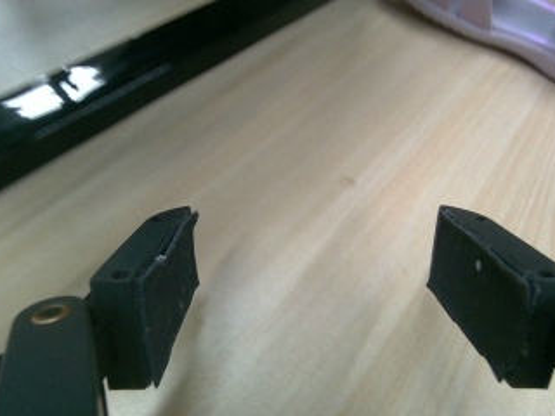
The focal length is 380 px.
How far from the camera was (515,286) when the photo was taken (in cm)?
6.8

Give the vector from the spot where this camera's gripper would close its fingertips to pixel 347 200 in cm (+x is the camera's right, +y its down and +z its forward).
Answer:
(1.7, -1.0, 3.0)

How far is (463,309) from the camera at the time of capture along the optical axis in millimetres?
86

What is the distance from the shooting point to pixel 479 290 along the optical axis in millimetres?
79

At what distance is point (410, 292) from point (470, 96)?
0.382 ft

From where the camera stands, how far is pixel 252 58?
18.6 cm

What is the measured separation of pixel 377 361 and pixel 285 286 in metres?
0.035

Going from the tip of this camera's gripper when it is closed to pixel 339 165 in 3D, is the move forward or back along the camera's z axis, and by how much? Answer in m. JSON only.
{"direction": "forward", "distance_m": 0.039}

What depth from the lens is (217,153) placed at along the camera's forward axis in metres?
0.150

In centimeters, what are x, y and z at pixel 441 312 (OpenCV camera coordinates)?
(5.3, 3.4, 12.2)

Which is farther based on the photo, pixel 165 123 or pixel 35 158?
pixel 165 123

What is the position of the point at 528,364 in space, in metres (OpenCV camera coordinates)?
(0.046, 0.029, 0.068)

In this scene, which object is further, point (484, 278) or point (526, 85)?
point (526, 85)

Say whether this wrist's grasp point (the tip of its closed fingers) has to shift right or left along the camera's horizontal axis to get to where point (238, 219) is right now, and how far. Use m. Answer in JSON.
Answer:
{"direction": "left", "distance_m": 0.024}

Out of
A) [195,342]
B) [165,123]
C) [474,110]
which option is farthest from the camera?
[474,110]

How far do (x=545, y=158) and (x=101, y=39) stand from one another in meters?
0.215

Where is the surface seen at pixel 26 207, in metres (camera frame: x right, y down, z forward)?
(-0.086, 0.000, 0.128)

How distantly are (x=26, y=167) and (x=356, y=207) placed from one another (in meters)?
0.120

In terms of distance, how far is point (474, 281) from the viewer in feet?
0.266

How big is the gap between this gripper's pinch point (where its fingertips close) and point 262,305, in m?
0.027

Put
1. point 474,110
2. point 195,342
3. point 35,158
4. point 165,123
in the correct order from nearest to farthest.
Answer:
1. point 195,342
2. point 35,158
3. point 165,123
4. point 474,110

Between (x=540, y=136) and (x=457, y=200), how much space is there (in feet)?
0.217

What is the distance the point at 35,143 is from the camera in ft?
0.427

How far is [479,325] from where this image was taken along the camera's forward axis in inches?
3.15

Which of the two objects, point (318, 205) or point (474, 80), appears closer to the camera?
point (318, 205)

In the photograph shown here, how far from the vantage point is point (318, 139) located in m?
0.160

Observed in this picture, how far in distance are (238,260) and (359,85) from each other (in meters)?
0.109
